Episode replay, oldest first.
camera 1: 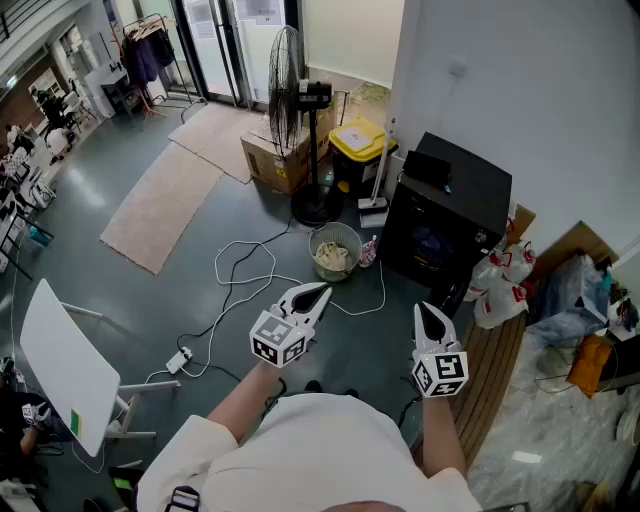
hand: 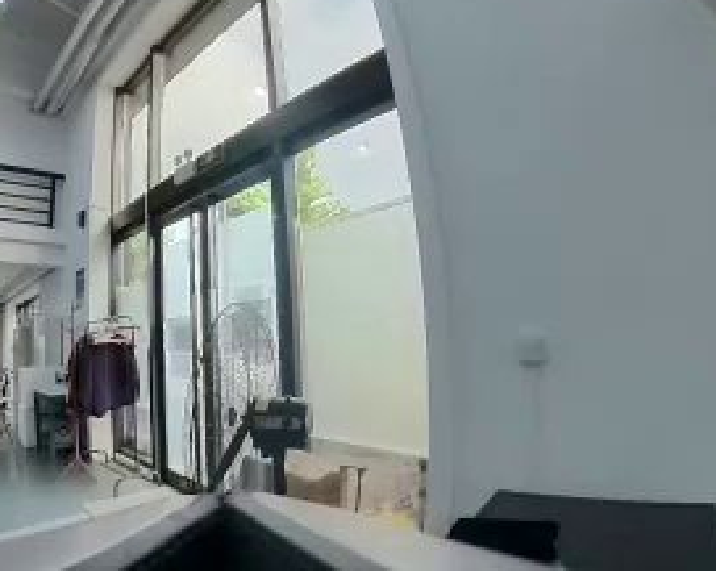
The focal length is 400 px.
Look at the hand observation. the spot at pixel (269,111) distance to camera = 245 cm
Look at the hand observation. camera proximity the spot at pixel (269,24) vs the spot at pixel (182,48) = the spot at pixel (269,24)
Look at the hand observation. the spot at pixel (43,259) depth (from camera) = 375 cm
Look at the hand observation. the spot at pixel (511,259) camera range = 143 cm
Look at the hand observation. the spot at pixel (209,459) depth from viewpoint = 261 cm
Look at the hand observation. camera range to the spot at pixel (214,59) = 300 cm
